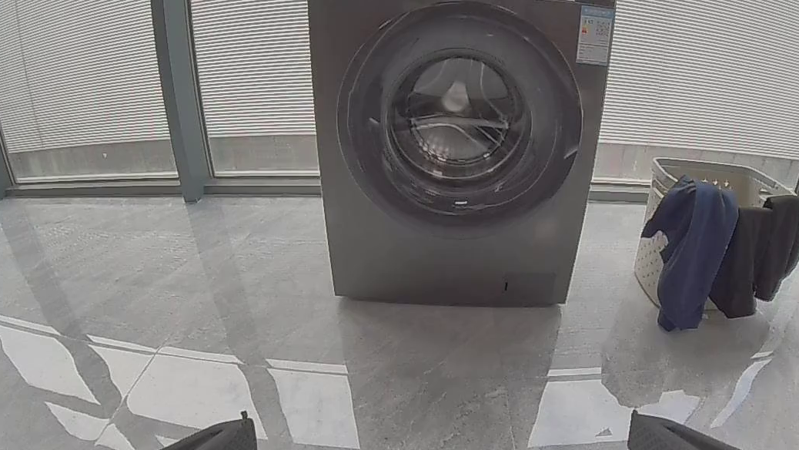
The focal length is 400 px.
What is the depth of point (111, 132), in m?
1.55
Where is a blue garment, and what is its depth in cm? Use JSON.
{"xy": [698, 223], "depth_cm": 78.7}
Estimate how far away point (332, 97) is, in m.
0.77
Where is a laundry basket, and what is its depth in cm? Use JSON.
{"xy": [750, 186], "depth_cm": 99.9}
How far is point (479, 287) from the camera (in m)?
0.96
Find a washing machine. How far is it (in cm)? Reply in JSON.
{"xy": [457, 47], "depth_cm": 70.2}
